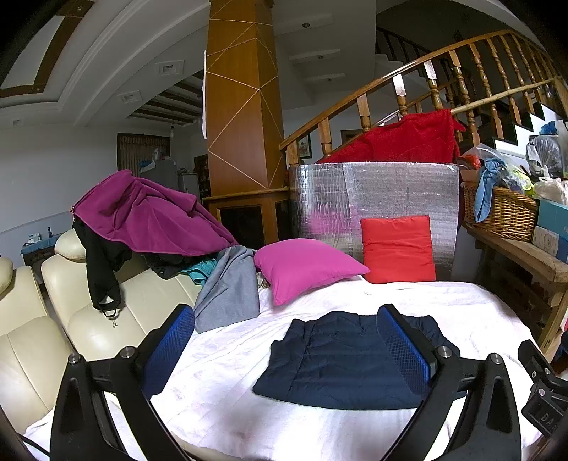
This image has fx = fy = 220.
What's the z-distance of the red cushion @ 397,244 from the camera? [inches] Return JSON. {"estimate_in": 40.0}
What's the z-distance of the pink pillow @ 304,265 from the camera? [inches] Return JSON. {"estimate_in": 31.4}
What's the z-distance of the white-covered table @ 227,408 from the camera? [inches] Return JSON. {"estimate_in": 15.0}
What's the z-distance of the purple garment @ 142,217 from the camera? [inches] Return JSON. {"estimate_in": 24.9}
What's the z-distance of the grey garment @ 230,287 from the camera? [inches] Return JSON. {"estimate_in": 32.6}
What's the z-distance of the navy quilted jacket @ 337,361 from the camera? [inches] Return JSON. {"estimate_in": 17.1}
